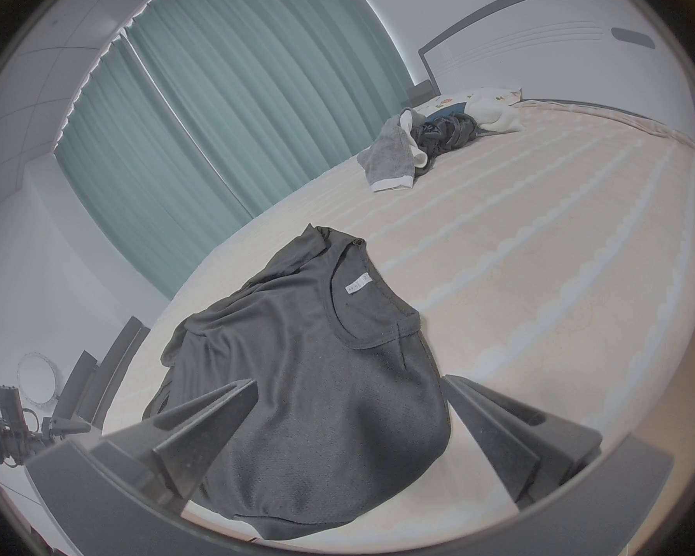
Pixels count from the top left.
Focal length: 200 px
3D distance between the surface at [262, 135] and the surface at [412, 450]: 1813 mm
depth separation the surface at [412, 450] to the surface at [340, 250]: 202 mm
depth of the surface at [264, 101]: 1126 mm
